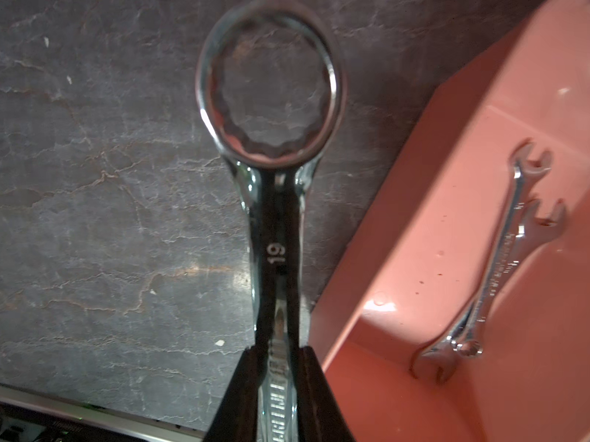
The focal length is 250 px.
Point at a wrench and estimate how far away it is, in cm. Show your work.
Pixel: (524, 232)
Edges: (445, 382), (551, 164)
Size in the image = sqrt((551 - 445)**2 + (382 - 164)**2) = 242 px
Physical size ~ 18.8 cm
Distance from the camera = focal length * physical size / size in the image = 250 * 18.8 / 242 = 19.4 cm
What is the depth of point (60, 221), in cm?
23.0
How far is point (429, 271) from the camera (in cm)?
20.8
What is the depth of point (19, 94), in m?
0.206
